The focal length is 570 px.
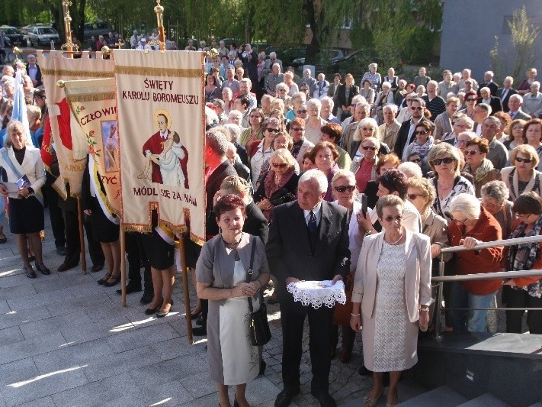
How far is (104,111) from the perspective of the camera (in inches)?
266

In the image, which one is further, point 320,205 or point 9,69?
point 9,69

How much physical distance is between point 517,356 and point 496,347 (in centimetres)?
25

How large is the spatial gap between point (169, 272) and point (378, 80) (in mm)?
13046

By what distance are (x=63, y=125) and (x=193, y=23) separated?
24.6m

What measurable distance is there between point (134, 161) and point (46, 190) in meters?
2.75

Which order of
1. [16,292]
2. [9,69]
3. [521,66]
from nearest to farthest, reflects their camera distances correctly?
[16,292], [9,69], [521,66]

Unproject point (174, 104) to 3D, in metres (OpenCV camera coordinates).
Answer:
(-0.95, -0.97, 5.61)

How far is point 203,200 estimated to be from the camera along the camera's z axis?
5527 millimetres

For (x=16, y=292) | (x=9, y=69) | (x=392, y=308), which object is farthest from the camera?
(x=9, y=69)

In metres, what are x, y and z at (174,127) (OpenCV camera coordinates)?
(-0.96, -0.75, 5.69)

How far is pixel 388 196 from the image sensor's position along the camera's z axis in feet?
14.4

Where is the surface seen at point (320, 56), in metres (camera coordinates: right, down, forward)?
(2.33, -6.92, 27.01)

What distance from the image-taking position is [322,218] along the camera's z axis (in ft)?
15.4

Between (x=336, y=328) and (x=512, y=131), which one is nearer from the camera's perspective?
(x=336, y=328)

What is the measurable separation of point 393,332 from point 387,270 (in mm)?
525

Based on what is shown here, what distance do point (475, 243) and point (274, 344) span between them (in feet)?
7.88

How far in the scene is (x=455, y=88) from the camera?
14757 millimetres

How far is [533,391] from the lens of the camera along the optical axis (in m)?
4.12

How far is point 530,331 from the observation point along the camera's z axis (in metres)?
5.24

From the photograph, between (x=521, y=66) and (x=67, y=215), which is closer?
(x=67, y=215)

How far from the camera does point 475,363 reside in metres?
4.57

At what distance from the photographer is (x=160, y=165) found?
19.4 feet
